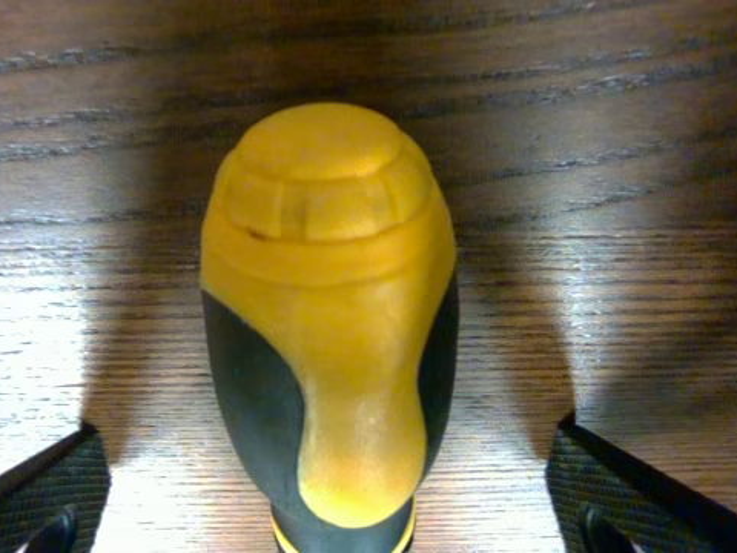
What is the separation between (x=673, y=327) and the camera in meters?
0.083

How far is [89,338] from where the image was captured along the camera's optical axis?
7.8 centimetres

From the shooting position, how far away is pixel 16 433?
0.290ft

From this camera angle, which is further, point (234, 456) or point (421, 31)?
point (234, 456)

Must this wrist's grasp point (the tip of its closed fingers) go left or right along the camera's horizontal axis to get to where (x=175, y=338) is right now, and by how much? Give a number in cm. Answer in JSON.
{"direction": "left", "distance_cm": 2.3}

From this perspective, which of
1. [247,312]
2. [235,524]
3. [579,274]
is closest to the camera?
[247,312]

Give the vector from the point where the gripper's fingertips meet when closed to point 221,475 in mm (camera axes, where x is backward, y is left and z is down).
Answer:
(-2, 21, 6)

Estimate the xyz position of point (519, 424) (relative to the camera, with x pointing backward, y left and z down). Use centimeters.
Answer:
(-9.3, -2.7, 2.7)

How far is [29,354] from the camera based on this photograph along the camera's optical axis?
79 mm

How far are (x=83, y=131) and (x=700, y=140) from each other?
0.259 feet

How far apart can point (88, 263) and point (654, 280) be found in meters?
0.085

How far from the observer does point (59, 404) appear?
8.5cm

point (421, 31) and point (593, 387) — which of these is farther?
point (593, 387)

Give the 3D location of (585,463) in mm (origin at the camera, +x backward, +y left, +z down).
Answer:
(-85, -36, 31)

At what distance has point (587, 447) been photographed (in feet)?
0.280

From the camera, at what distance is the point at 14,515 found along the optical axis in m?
0.064

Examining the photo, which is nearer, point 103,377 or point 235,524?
point 103,377

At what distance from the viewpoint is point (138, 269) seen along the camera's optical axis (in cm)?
7.1

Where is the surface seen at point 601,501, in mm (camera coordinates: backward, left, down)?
(-81, -37, 36)

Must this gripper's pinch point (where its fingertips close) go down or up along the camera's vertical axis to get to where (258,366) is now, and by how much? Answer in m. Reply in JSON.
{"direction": "up", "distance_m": 0.024}

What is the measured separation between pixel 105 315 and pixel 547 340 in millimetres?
71

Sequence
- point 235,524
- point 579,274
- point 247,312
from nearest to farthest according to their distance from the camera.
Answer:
point 247,312 → point 579,274 → point 235,524

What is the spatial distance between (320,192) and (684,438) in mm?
89

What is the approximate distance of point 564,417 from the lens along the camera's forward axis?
0.303ft

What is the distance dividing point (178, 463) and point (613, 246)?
8.5cm

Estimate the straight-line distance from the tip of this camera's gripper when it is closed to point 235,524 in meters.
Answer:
0.031
